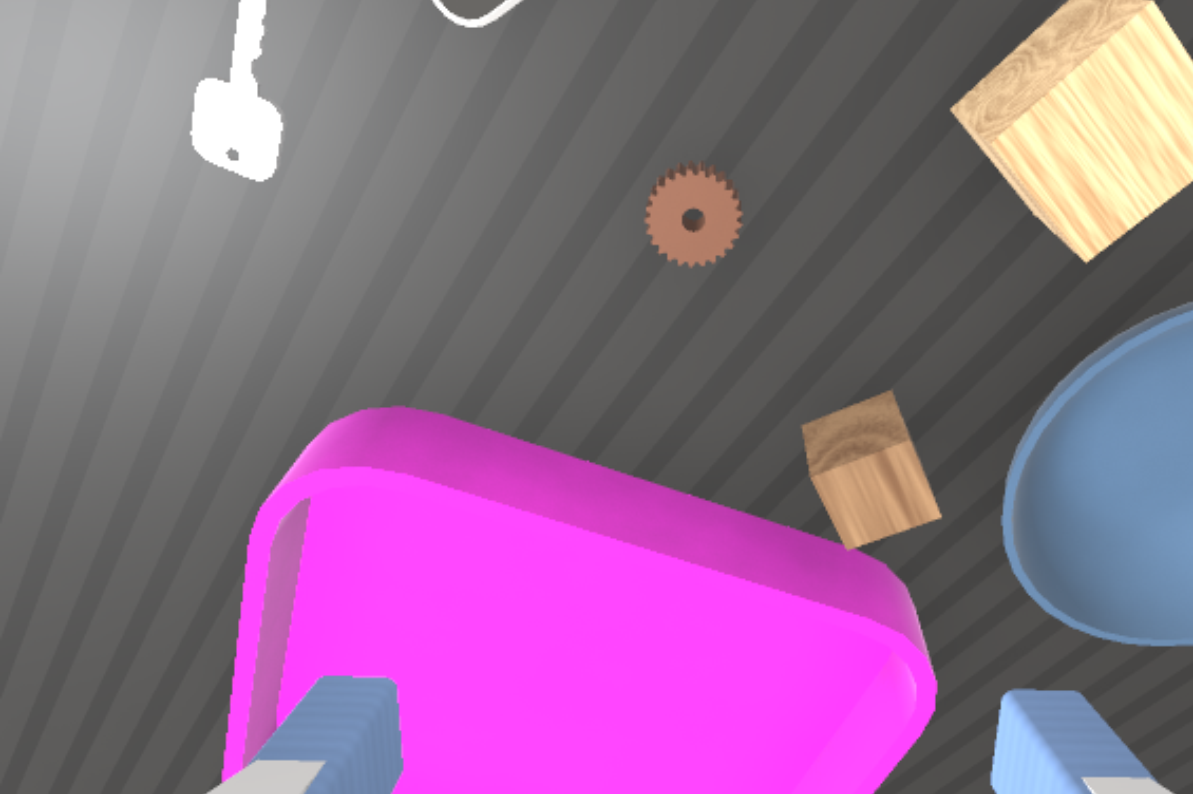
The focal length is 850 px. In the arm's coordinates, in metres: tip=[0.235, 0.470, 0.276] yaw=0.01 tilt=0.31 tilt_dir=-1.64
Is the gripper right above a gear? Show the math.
Gear: pixel (702, 197)
Where the gripper would land: (707, 258)
Offset right in the picture ≈ -0.003 m
Offset up in the picture ≈ 0.018 m
Picture right, in the arm's axes = (cos(yaw), sin(yaw)) = (cos(0.01), sin(0.01)) = (1.000, 0.010)
Picture up, in the arm's axes = (-sin(yaw), cos(yaw)) = (-0.010, 1.000)
Move = offset right · picture right + offset up · picture up = -0.003 · (1.000, 0.010) + 0.018 · (-0.010, 1.000) = (-0.003, 0.018) m
Target = tip + move = (0.235, 0.470) + (-0.003, 0.018) = (0.232, 0.488) m
Distance to move = √((-0.003)² + 0.018²) = 0.018 m
Lined up (within 0.02 m)? 0.018 < 0.02, so yes
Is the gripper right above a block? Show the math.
Block: pixel (1099, 119)
Where the gripper would land: (707, 258)
Offset right in the picture ≈ 0.091 m
Offset up in the picture ≈ 0.048 m
Picture right, in the arm's axes = (cos(yaw), sin(yaw)) = (cos(0.01), sin(0.01)) = (1.000, 0.010)
Picture up, in the arm's axes = (-sin(yaw), cos(yaw)) = (-0.010, 1.000)
Move = offset right · picture right + offset up · picture up = 0.091 · (1.000, 0.010) + 0.048 · (-0.010, 1.000) = (0.091, 0.049) m
Target = tip + move = (0.235, 0.470) + (0.091, 0.049) = (0.326, 0.519) m
Distance to move = √(0.091² + 0.049²) = 0.103 m
Lined up (within 0.02 m)? 0.103 ≥ 0.02, so no
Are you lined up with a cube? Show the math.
Cube: pixel (868, 471)
Where the gripper would land: (707, 258)
Offset right in the picture ≈ 0.053 m
Offset up in the picture ≈ -0.061 m
Picture right, in the arm's axes = (cos(yaw), sin(yaw)) = (cos(0.01), sin(0.01)) = (1.000, 0.010)
Picture up, in the arm's axes = (-sin(yaw), cos(yaw)) = (-0.010, 1.000)
Move = offset right · picture right + offset up · picture up = 0.053 · (1.000, 0.010) + (-0.061) · (-0.010, 1.000) = (0.054, -0.060) m
Target = tip + move = (0.235, 0.470) + (0.054, -0.060) = (0.289, 0.410) m
Distance to move = √(0.054² + (-0.060)²) = 0.081 m
Lined up (within 0.02 m)? 0.081 ≥ 0.02, so no
